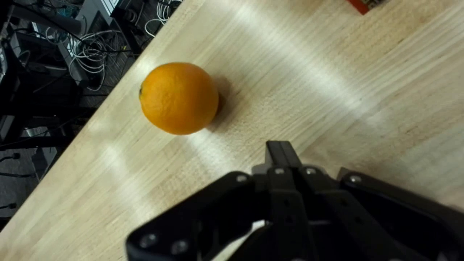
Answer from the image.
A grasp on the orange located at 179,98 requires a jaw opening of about 5.7 cm.
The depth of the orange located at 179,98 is 17.4 cm.
